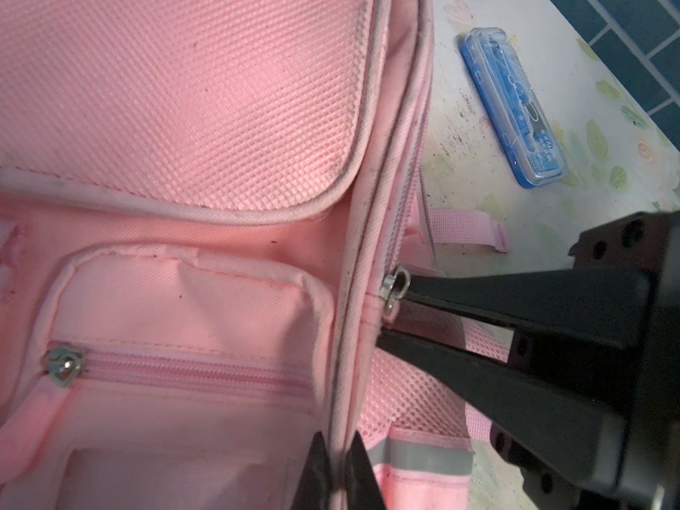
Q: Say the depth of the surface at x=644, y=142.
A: 37 cm
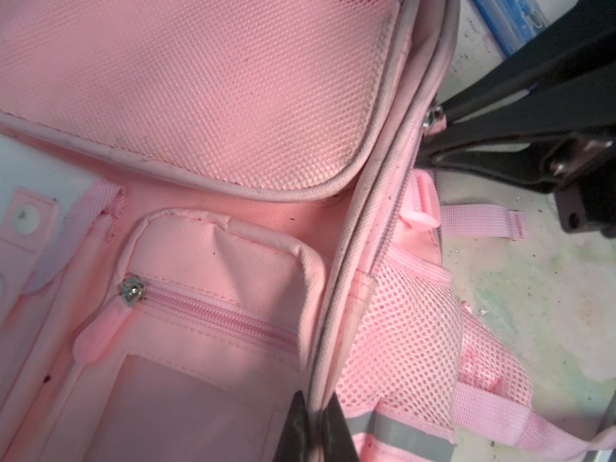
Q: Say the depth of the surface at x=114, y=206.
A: 13 cm
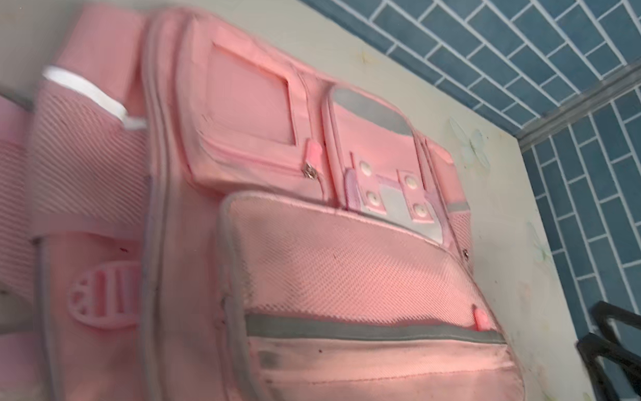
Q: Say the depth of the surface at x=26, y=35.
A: 28 cm
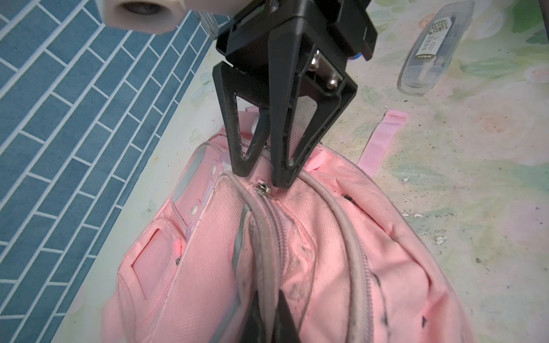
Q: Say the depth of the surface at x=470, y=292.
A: 17 cm
